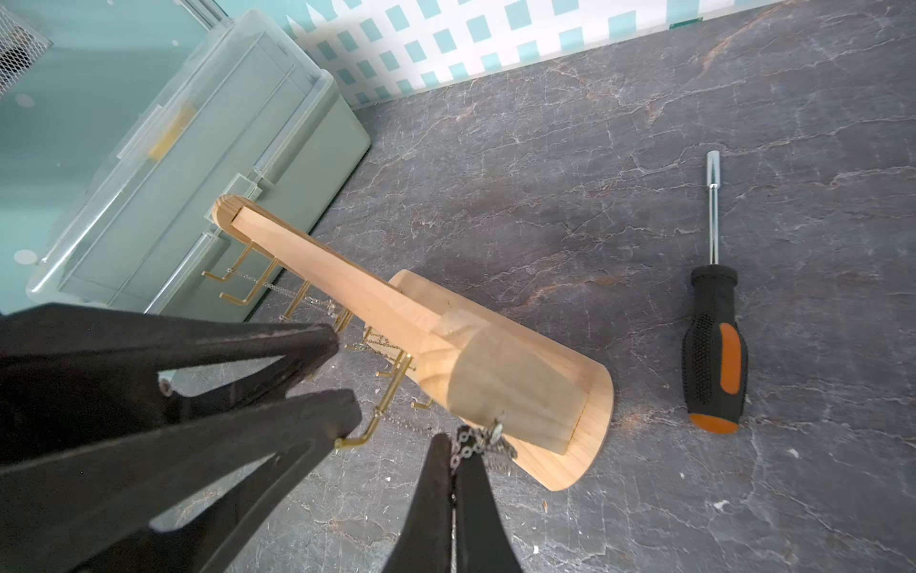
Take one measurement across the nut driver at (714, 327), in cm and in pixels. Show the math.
Actual size ≈ 20.2 cm
Edge pixels: (714, 151), (714, 432)
Size in the image = 432 - 151 = 281 px
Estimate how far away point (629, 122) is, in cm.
32.1
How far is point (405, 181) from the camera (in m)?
0.46
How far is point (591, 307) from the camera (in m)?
0.27
